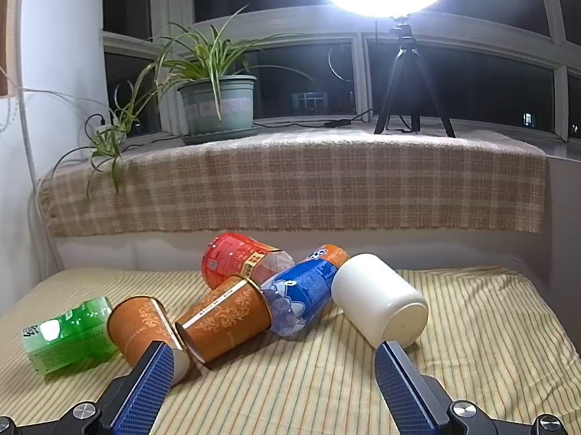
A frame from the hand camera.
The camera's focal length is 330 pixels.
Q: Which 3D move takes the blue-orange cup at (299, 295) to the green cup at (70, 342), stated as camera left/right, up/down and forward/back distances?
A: left 0.25 meters, then down 0.05 meters, then back 0.04 meters
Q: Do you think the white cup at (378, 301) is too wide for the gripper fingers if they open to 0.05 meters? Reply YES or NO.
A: YES
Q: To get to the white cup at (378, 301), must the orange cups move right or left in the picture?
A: right
